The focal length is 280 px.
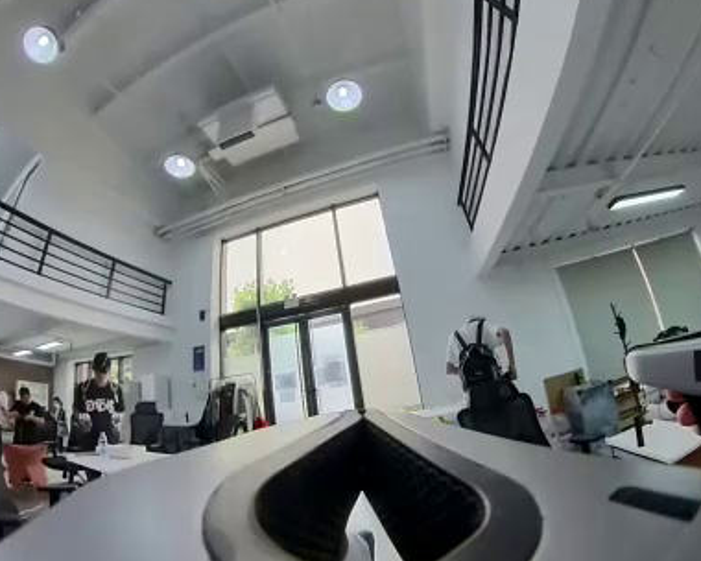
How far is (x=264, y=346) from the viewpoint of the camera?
460.4 centimetres

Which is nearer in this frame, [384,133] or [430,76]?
[430,76]

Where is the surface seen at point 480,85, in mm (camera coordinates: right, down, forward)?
(1236, -1861, 2176)

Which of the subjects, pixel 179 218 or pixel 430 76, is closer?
pixel 430 76

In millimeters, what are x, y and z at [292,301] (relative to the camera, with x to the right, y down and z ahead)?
(-992, 365, 4689)

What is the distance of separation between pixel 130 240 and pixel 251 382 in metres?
3.486

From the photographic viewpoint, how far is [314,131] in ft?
16.097

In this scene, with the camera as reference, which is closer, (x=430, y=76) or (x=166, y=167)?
(x=430, y=76)

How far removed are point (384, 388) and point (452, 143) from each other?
4.007 meters

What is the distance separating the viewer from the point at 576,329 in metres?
3.238

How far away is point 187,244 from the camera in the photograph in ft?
17.703

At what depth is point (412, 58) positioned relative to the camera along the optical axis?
3.566 m

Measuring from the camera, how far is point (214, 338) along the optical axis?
467.6cm

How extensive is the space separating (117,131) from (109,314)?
3.366m

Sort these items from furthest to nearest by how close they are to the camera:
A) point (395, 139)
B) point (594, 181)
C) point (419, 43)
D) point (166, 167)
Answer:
1. point (395, 139)
2. point (166, 167)
3. point (419, 43)
4. point (594, 181)

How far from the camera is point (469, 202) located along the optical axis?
3.726m

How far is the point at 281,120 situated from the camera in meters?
3.834

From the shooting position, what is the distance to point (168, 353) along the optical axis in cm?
475.5

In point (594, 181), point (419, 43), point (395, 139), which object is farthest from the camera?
point (395, 139)

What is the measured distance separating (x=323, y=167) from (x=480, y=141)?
9.731 feet

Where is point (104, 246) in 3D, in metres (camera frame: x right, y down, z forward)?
(-4.222, -0.564, 3.865)

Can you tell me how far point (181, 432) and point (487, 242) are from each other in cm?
548.5

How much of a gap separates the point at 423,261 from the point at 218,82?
14.573ft
